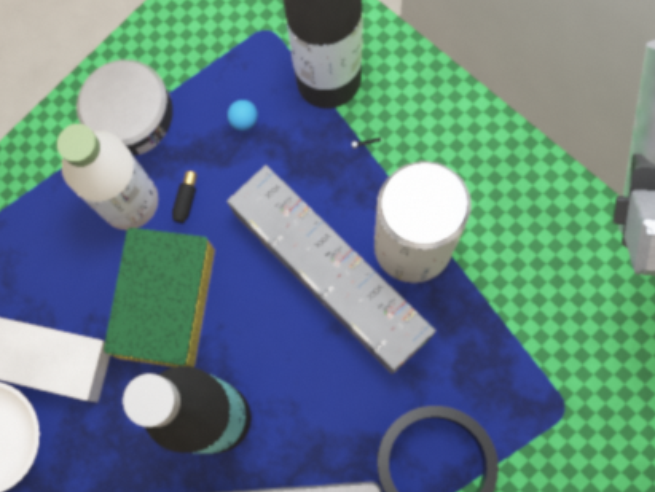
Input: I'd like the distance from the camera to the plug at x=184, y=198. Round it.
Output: about 0.70 meters
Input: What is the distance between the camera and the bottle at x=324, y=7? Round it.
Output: about 0.59 meters
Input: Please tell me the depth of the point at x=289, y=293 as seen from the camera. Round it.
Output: about 0.69 meters
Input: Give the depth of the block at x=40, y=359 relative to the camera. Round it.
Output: about 0.66 meters
